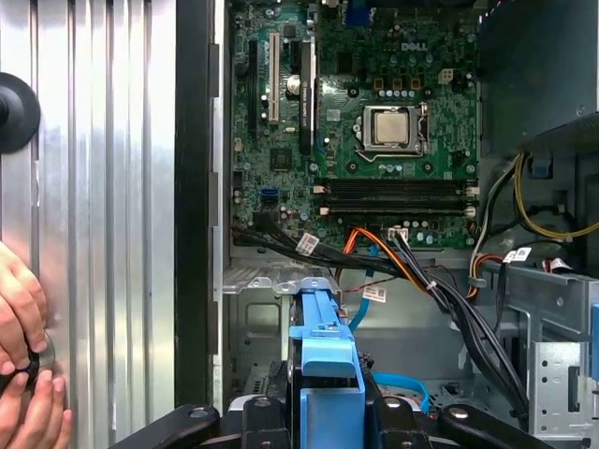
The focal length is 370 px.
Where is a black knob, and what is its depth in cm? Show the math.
Position in the image: (20, 105)
Endpoints: (20, 79), (20, 148)
Size in the image = 148 - 79 = 69 px
Actual size ≈ 7.1 cm
Depth = focal length · actual size / size in the image = 370 · 7.1 / 69 = 38.1 cm
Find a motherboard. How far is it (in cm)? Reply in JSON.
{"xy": [357, 102], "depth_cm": 36.7}
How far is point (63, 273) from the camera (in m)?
0.39
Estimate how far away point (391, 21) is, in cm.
36.6
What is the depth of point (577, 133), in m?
0.28
